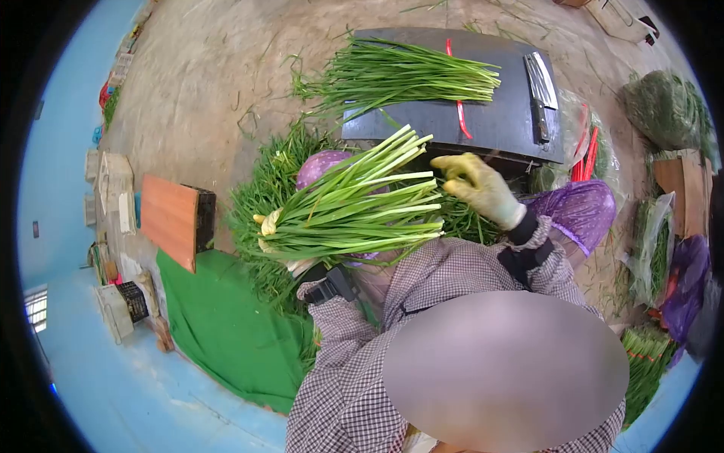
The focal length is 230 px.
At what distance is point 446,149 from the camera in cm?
50.4

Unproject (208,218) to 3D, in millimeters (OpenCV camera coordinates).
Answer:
(-757, -42, 971)

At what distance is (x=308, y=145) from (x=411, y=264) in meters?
0.630

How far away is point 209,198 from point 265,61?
723 mm

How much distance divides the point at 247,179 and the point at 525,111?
1106mm

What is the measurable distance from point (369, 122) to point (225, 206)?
87.1 cm

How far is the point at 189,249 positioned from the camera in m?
0.750

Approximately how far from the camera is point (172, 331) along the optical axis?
4.071 feet

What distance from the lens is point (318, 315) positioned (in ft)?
1.331

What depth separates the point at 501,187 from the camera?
0.312 meters

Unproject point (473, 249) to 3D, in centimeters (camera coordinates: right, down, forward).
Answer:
(23.0, 4.8, 43.9)

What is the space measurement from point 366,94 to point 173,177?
1301 mm

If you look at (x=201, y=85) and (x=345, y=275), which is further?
(x=201, y=85)

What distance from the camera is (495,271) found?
40.0 centimetres

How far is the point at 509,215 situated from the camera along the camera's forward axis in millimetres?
301

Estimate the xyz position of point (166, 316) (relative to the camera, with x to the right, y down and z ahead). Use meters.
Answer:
(-1.555, 0.694, 1.243)

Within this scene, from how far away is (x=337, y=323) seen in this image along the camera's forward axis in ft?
1.303

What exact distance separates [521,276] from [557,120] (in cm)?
44.3

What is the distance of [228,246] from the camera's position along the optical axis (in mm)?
1040

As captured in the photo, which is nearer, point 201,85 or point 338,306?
point 338,306
